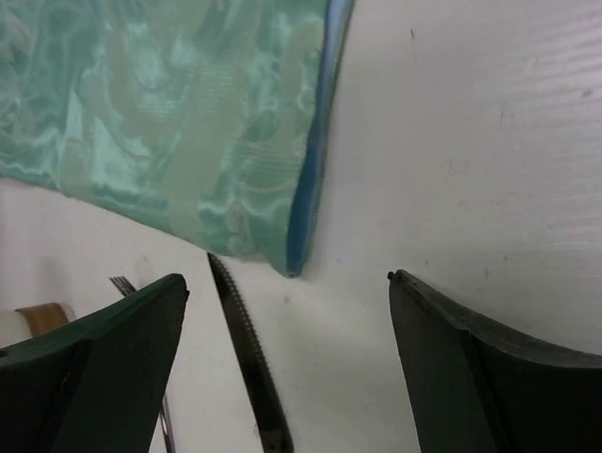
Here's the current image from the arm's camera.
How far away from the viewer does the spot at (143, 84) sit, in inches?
10.4
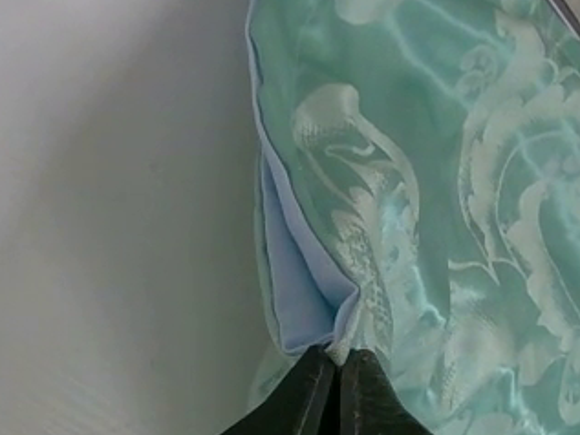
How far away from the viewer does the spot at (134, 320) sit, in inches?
10.9
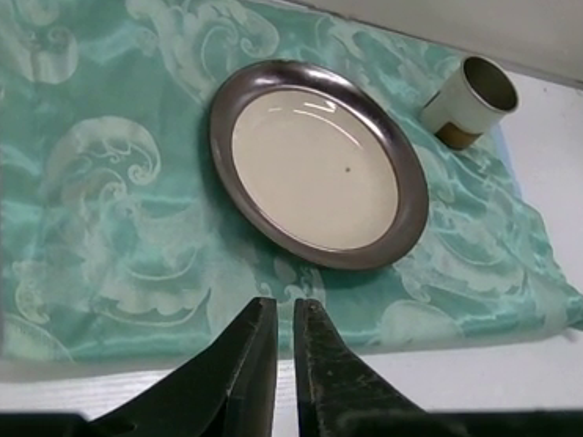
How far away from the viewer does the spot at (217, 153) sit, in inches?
19.9
